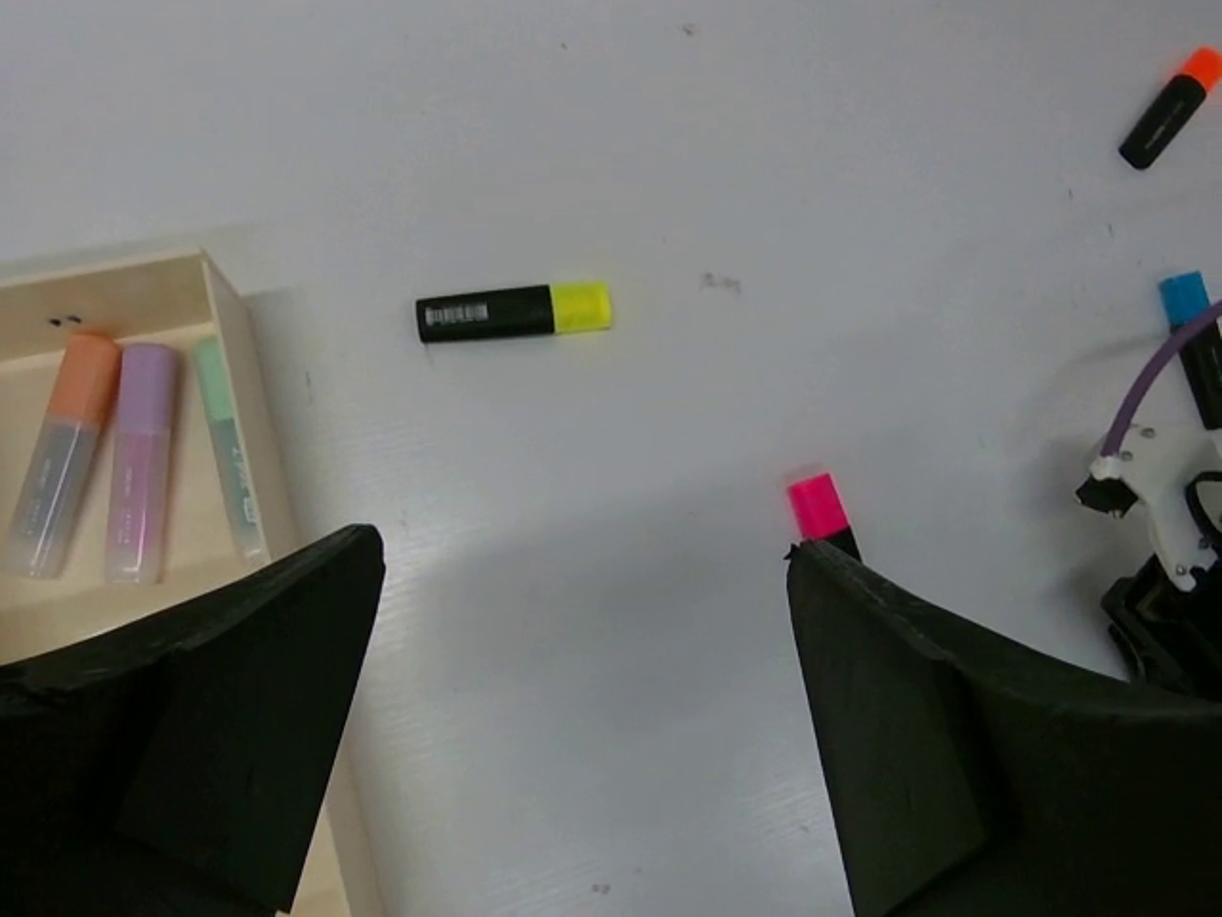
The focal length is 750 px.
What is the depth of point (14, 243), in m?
0.38
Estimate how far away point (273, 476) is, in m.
0.36
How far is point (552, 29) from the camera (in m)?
0.45
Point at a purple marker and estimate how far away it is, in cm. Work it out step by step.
Location: (149, 363)
Opposite edges: (132, 584), (150, 344)
Apparent span = √((150 − 132)² + (584 − 344)²) = 241 px
Actual span ≈ 11.8 cm
Distance from the camera = focal length × actual span ÷ apparent span = 750 × 11.8 ÷ 241 = 36.7 cm
